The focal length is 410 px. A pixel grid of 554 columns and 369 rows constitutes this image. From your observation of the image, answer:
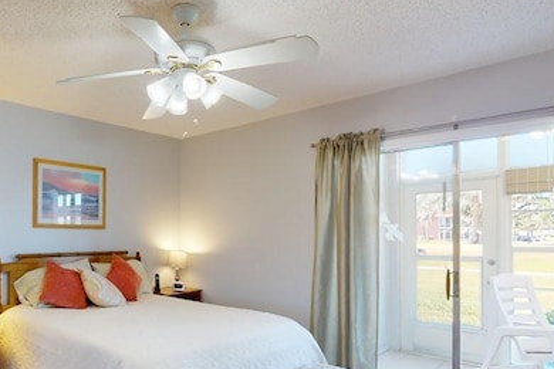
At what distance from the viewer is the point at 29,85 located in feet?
10.1

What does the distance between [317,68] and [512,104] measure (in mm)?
1291

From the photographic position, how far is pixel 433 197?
383 cm

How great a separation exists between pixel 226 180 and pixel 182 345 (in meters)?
2.53

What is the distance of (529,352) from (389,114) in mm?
2312

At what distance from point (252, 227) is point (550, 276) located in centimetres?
273

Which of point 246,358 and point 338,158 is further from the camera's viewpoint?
point 338,158

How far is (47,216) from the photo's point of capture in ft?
11.7

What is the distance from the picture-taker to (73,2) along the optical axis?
2043 mm

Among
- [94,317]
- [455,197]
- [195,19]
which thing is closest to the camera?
[195,19]

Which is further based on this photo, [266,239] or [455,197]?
[266,239]

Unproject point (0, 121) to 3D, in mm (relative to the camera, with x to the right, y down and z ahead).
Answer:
(-2390, -554, 3314)

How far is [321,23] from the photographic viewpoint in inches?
96.0

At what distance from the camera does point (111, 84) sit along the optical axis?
3.11 m

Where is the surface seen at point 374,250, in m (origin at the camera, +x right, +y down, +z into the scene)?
(0.77, 0.55, 3.44)

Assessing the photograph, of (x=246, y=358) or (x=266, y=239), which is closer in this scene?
(x=246, y=358)

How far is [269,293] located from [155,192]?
5.75 ft

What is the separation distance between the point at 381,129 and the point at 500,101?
2.61 feet

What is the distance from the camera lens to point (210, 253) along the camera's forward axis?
14.8 ft

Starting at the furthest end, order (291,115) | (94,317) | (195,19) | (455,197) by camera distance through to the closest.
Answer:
(291,115)
(455,197)
(94,317)
(195,19)

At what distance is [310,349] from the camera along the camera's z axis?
2728 millimetres

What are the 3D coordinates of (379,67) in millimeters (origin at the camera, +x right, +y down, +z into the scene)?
(689, -797, 3108)

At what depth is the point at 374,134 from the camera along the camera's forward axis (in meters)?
3.52
